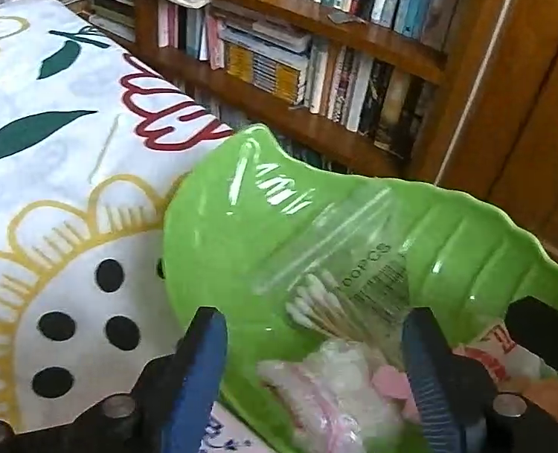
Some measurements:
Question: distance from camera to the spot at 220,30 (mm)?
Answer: About 1015 mm.

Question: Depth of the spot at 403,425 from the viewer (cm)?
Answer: I'd estimate 17.0 cm.

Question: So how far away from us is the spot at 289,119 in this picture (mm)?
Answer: The camera is 990 mm from the spot at 289,119.

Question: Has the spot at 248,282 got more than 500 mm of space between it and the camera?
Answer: no

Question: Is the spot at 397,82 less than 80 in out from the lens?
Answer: yes

